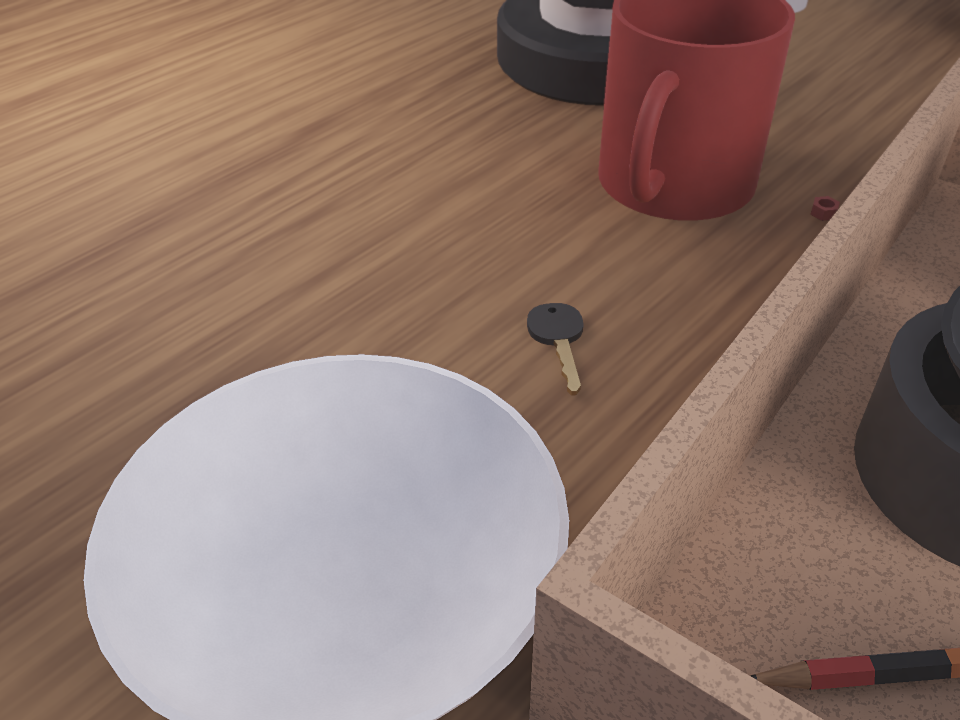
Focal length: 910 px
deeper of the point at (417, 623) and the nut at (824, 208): the nut at (824, 208)
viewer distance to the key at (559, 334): 16 inches
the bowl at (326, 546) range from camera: 13 inches
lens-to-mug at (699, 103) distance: 17 inches
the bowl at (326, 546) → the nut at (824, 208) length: 12 inches
